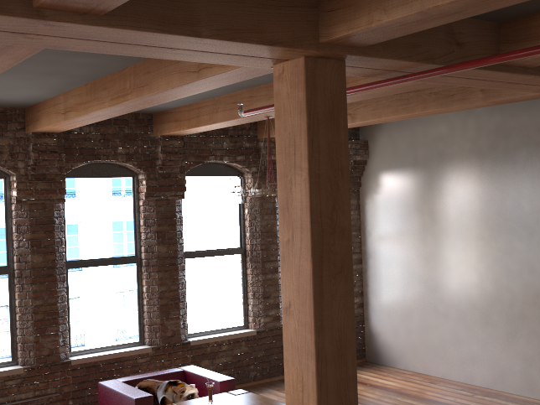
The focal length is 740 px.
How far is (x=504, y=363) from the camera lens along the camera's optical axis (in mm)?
8588

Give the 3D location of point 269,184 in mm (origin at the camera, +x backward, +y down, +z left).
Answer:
(-6662, -158, 3)

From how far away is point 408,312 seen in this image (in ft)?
32.2

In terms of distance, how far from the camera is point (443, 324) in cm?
932

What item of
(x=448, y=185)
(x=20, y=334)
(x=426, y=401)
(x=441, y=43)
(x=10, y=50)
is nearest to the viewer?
(x=10, y=50)

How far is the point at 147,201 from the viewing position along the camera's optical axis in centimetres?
869

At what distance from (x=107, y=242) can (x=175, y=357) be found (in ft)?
5.20

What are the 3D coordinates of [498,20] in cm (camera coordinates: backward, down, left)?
(-461, -113, -142)

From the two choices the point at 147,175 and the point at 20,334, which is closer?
the point at 20,334

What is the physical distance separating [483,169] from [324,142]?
5252 millimetres

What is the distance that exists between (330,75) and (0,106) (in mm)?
4690

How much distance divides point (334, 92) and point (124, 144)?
4830mm

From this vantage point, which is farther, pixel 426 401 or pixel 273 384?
pixel 273 384

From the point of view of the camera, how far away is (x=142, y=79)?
551 cm

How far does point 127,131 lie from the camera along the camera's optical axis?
27.8 feet

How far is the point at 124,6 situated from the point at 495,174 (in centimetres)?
632

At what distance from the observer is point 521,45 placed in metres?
4.54

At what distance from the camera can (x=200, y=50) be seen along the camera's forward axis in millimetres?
3717

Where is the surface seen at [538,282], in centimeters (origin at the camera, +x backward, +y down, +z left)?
(-818, 88, -298)

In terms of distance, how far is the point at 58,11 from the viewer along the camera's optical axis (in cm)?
304

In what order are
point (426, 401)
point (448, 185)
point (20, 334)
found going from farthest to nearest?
point (448, 185) → point (426, 401) → point (20, 334)

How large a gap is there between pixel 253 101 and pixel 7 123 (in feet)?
8.74
